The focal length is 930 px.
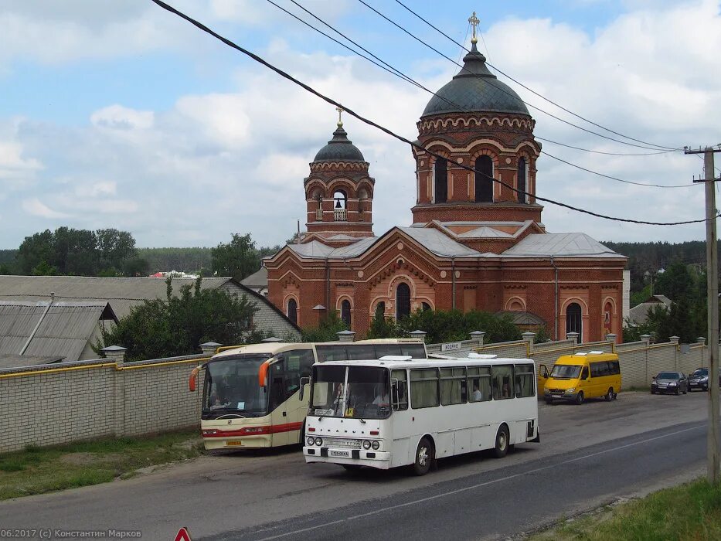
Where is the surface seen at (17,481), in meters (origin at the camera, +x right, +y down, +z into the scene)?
(-5.39, 3.31, 14.57)

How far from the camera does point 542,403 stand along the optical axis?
30.9 metres

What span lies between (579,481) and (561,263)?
2737 centimetres

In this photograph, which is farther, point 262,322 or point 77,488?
point 262,322

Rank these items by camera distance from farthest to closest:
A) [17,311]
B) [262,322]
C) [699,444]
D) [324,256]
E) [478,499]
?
[324,256] → [262,322] → [17,311] → [699,444] → [478,499]

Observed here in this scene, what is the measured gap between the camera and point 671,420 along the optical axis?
85.7 ft

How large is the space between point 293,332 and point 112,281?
47.6 feet

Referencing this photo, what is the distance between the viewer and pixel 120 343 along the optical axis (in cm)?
2440

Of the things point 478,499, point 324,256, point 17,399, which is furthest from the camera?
point 324,256

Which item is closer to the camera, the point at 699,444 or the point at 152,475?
the point at 152,475

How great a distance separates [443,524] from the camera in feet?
38.8

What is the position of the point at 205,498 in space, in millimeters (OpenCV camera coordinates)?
(-2234, 3273, 13335)

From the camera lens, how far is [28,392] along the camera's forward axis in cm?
1675

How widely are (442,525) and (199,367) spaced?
785cm

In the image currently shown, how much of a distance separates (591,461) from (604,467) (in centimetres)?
63

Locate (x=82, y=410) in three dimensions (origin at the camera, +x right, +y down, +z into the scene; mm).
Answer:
(-5339, 2692, 17795)

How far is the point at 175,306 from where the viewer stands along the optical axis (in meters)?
26.8

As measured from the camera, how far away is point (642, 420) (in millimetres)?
25738

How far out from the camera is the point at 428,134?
4566 cm

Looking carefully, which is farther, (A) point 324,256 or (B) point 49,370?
(A) point 324,256

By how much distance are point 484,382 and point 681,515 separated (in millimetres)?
5801

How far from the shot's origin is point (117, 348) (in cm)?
1870

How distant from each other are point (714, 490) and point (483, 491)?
3374 millimetres
